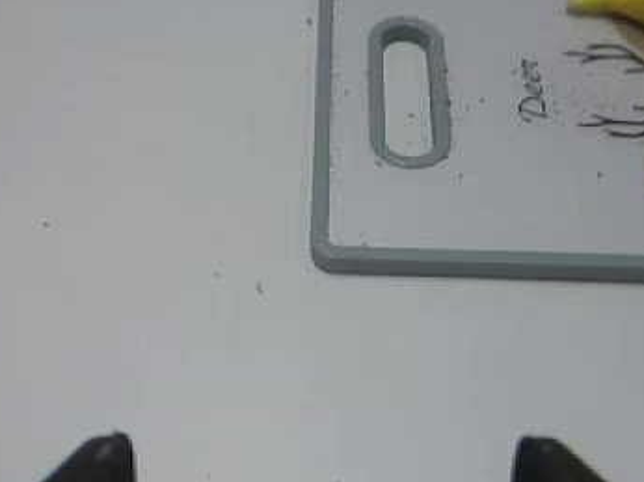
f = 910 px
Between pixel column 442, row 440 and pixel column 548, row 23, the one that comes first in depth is pixel column 442, row 440.
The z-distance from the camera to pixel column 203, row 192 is 441 millimeters.
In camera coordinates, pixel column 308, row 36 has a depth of 511 millimeters.
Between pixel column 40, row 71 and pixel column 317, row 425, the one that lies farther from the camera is pixel column 40, row 71.
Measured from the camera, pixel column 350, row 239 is 418 millimeters away.
